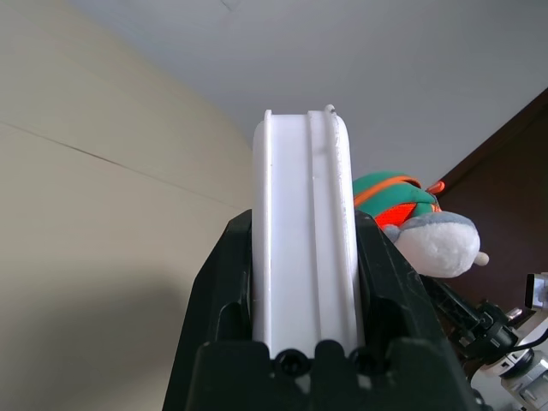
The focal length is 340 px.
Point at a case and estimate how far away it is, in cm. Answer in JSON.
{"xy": [304, 230], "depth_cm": 9.1}
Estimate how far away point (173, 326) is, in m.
0.296
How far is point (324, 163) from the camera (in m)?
0.097
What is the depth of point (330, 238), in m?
0.090
